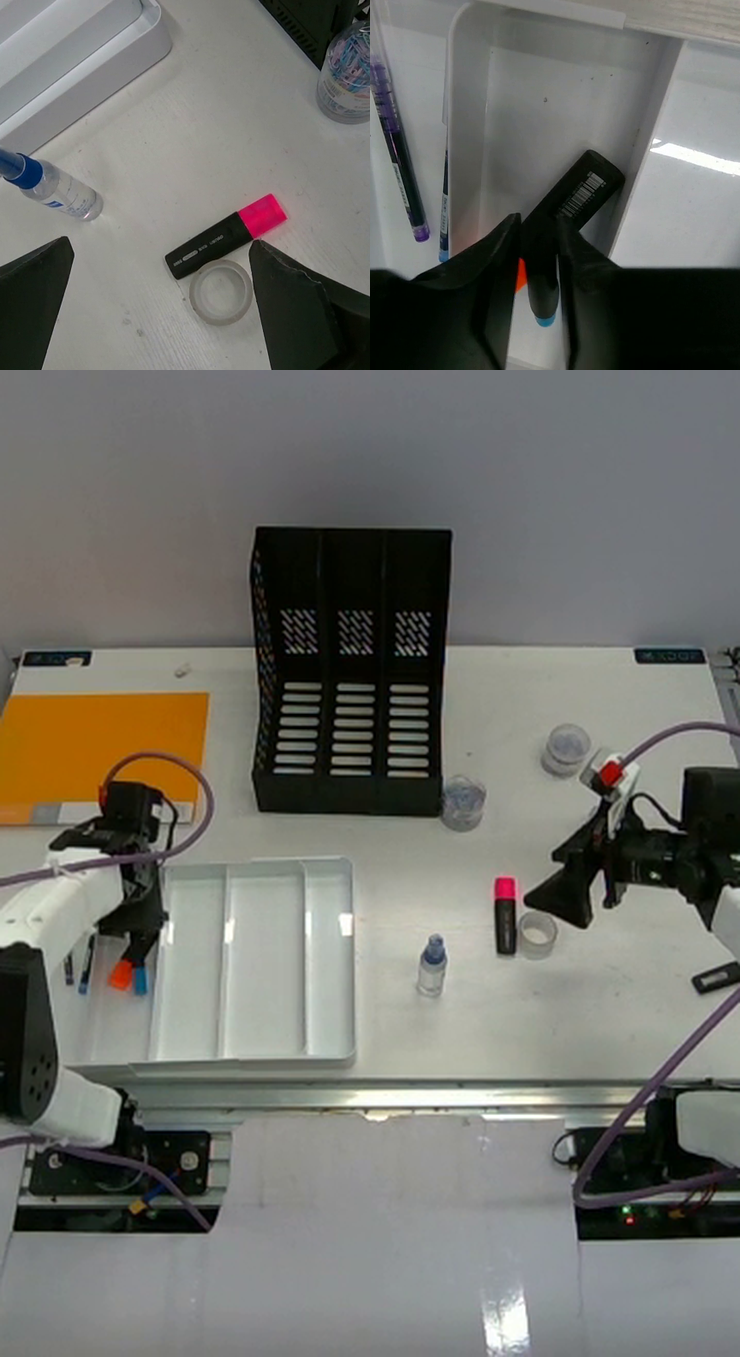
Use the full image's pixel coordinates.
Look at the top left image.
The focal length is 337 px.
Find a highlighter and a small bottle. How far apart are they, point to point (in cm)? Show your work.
Highlighter: pixel (229, 234), depth: about 27.4 cm
Small bottle: pixel (55, 187), depth: about 25.5 cm
Offset in the image plane: about 14.1 cm
Depth offset = 27.4 - 25.5 = 1.9 cm
Straight-line distance = sqrt(offset in the image plane^2 + depth offset^2) = sqrt(14.1^2 + 1.9^2) = 14.2 cm
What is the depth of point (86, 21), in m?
0.337
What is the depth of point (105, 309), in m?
0.301
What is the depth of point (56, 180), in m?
0.254
